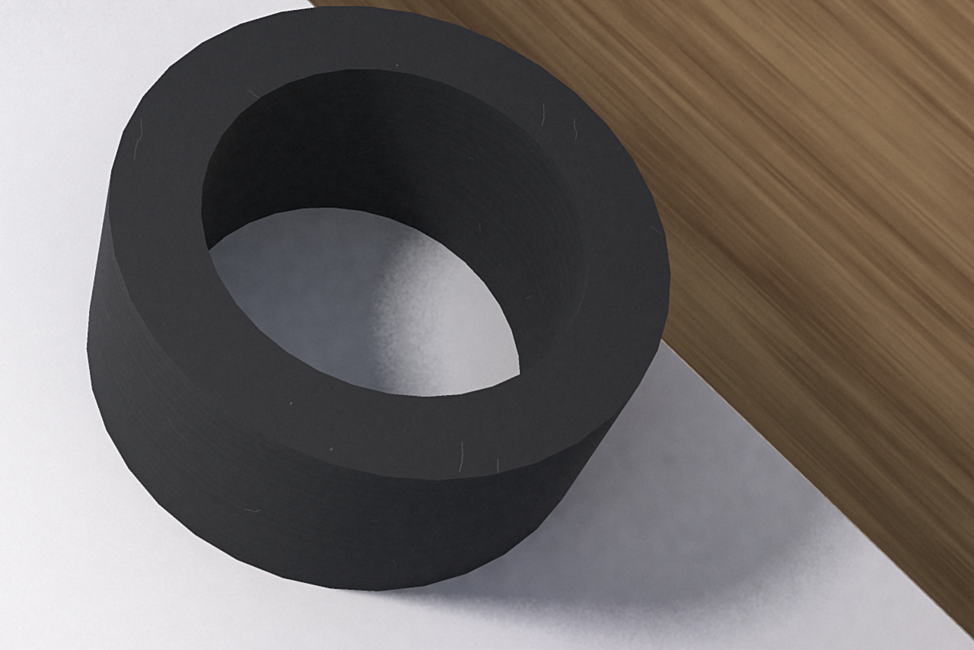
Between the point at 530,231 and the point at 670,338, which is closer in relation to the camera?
the point at 530,231

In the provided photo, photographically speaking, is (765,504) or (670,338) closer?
(765,504)

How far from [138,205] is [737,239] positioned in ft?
1.837

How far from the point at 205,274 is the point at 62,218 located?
69mm

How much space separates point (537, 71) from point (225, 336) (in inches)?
3.79

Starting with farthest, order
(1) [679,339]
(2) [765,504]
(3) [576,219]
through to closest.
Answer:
(1) [679,339]
(2) [765,504]
(3) [576,219]

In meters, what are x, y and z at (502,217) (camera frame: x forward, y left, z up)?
(0.376, -0.003, 0.023)

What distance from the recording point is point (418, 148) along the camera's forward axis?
0.374m

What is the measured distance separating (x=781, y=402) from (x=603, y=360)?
1.881ft

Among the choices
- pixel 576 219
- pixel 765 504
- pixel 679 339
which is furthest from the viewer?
pixel 679 339

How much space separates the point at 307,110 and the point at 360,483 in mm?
89

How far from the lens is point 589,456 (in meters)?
0.347

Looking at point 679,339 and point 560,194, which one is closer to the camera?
point 560,194

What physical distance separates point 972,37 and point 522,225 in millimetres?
385

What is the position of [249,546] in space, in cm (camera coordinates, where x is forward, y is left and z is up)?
(33.5, 4.5, -4.2)

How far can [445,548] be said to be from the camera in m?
0.335

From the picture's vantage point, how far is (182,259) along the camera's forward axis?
31.7 centimetres

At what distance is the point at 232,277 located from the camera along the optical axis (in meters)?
0.376

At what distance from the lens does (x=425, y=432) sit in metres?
0.311

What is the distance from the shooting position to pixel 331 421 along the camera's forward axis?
1.009 feet

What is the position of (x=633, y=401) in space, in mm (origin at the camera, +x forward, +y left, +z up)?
(387, -32, -17)

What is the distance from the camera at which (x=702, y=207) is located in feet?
2.802

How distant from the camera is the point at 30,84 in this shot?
0.389 metres
